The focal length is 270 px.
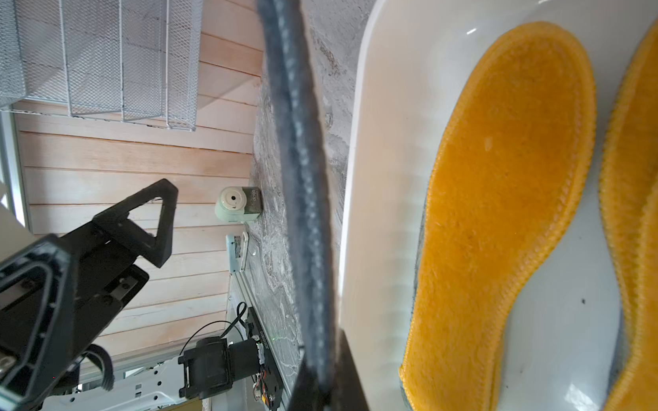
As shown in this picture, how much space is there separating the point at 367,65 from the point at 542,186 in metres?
0.127

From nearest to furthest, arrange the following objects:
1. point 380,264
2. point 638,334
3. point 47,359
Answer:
1. point 638,334
2. point 47,359
3. point 380,264

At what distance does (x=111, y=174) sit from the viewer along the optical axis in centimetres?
58.0

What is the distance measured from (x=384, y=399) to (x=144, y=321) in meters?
0.779

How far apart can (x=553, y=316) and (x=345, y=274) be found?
128 mm

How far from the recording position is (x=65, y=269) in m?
0.128

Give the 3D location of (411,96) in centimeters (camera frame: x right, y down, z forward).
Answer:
(6.4, -7.9, 20.2)

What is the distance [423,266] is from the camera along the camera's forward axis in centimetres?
19.1

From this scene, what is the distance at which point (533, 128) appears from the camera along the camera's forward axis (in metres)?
0.133

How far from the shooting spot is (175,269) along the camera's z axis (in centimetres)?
73.0

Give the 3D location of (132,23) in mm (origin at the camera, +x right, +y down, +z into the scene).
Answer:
(-342, -296, 448)

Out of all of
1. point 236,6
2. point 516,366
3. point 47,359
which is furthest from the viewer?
point 236,6

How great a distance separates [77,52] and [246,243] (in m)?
0.459

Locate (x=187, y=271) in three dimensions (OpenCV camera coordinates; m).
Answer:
(-0.395, 0.169, 0.747)

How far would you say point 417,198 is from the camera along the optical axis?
22.1cm

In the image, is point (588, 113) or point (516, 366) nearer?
point (588, 113)

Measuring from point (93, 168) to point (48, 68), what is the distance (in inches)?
7.51

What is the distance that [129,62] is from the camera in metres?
0.462

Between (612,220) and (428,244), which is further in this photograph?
(428,244)

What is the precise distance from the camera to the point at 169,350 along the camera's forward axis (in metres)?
0.824

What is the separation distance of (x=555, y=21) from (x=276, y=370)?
22.93 inches

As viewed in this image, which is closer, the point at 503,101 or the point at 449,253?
the point at 503,101

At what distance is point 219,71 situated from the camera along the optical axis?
58.0 centimetres
